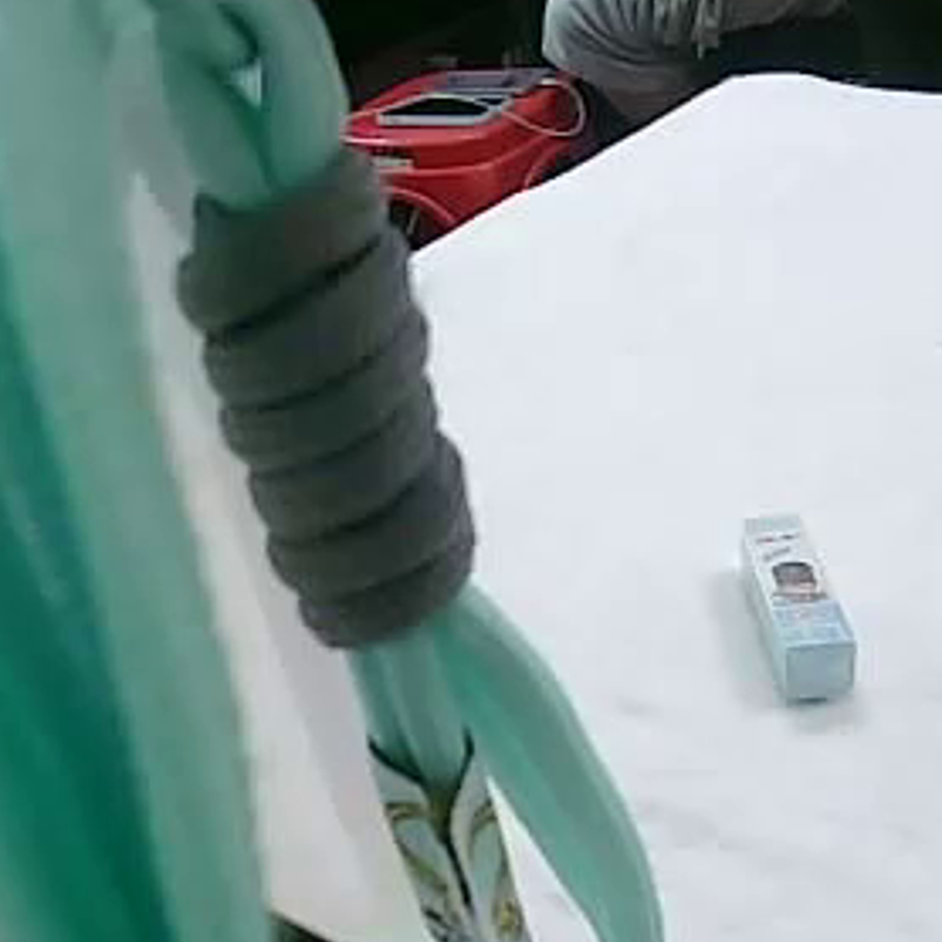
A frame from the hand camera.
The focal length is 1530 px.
**Question:** What does the small eraser measure across? Measure in mm.
**Answer:** 16 mm

**Question:** The grey wrap length? Measure in mm.
**Answer:** 35 mm

**Question:** How wide is the grey wrap where the fingers would close on it? Measure in mm.
**Answer:** 16 mm

**Question:** Now find how far the small eraser near (801, 618) is from the grey wrap near (296, 289). Measure in mm.
**Answer:** 231 mm

